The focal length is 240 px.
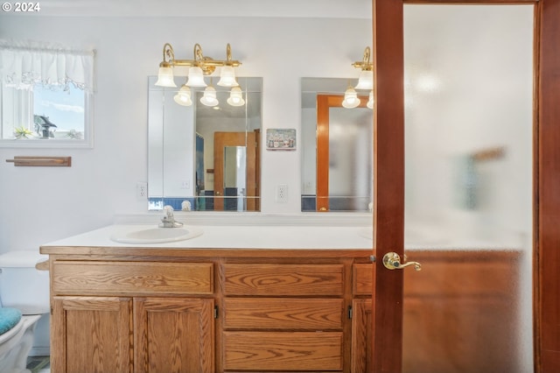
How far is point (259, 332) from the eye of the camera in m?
1.23

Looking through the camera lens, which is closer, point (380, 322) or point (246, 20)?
point (380, 322)

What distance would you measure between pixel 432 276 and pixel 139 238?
1.59 metres

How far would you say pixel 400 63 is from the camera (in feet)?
3.01

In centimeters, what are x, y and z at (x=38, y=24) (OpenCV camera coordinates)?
(-177, -119, 178)

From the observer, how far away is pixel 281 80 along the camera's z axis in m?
1.81

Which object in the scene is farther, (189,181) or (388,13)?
(189,181)

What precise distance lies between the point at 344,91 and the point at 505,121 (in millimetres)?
1060

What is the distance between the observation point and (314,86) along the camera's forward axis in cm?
181

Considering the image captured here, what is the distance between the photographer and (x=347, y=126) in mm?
1813

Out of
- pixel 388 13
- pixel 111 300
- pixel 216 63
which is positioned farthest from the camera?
pixel 216 63

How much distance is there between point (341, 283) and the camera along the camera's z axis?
1233 mm

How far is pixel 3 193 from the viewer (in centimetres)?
179

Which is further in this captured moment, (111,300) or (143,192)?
(143,192)

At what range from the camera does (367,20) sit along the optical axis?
1801 mm

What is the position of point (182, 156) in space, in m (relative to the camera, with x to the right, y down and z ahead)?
(-0.73, -0.23, 1.81)

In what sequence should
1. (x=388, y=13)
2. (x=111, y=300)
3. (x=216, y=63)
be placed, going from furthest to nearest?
1. (x=216, y=63)
2. (x=111, y=300)
3. (x=388, y=13)

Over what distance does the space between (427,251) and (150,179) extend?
1.80 metres

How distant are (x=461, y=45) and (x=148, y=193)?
200 cm

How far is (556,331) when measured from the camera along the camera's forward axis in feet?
2.93

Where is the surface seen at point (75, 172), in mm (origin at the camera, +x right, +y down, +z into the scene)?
(-1522, -101, 1807)

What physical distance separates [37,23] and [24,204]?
1.33 m

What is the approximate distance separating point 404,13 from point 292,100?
0.96 m
